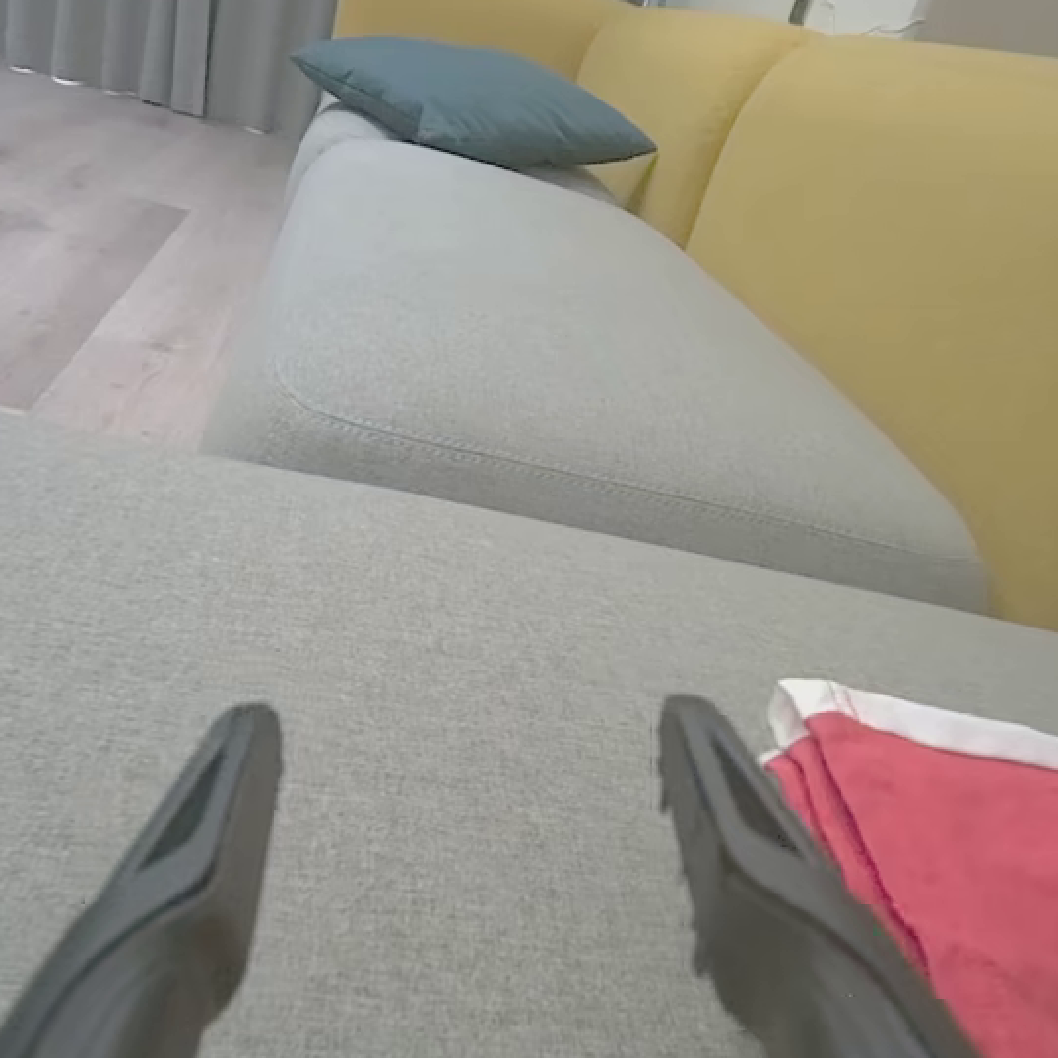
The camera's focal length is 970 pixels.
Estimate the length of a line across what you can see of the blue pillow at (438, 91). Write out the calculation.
True size ≈ 66.0 cm
Edge pixels: (294, 54), (655, 148)
Apparent size = √((655 - 294)² + (148 - 54)²) = 373 px
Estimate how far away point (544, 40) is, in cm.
249.5
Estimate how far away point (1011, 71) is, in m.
0.919
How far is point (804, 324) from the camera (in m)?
1.121
